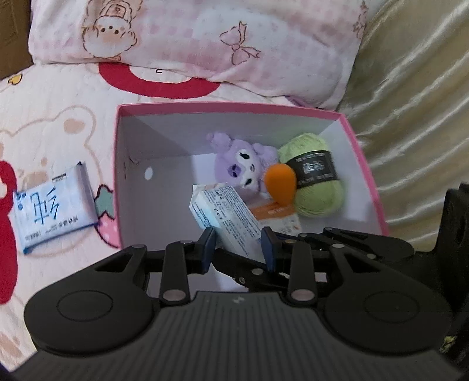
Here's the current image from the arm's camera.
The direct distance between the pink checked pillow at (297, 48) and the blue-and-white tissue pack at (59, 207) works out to 41 cm.
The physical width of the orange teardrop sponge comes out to 4 cm.
